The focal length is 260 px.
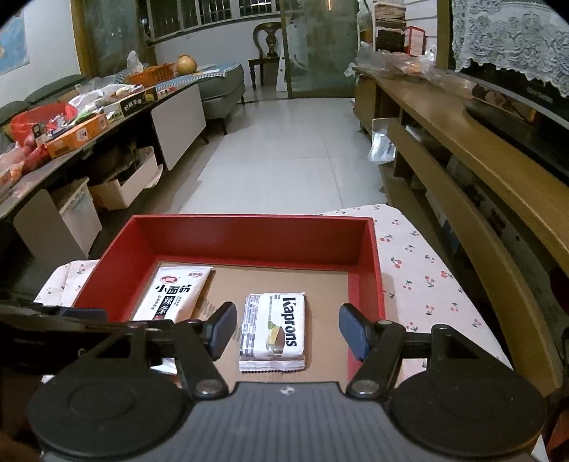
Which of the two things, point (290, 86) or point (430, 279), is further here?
point (290, 86)

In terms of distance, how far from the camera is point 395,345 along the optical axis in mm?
76

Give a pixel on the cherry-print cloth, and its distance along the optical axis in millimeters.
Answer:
(420,277), 283 millimeters

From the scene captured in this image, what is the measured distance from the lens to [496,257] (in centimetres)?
24.6

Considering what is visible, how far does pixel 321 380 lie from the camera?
208 millimetres

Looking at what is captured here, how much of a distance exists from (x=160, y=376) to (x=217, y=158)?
1.336 meters

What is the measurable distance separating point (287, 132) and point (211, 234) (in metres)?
1.342

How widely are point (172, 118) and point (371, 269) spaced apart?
1092 millimetres

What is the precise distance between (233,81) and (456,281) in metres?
1.683

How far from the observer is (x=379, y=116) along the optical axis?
3.215 feet

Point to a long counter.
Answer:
(131,121)

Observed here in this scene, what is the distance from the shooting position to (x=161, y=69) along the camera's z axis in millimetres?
1263

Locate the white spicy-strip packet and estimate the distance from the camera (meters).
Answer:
(174,295), 0.263 meters

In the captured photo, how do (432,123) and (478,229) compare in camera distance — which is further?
(432,123)

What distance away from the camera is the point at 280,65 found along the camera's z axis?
2354 millimetres

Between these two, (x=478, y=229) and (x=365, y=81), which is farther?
(x=365, y=81)

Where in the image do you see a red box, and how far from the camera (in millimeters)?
(249, 231), 285 millimeters

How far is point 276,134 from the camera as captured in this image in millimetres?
1446

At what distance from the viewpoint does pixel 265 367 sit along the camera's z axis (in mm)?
216

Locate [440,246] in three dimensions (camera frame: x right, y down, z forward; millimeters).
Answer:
(343, -4, 521)

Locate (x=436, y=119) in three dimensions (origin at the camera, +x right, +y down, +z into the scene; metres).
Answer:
(0.267, -0.228, 0.375)
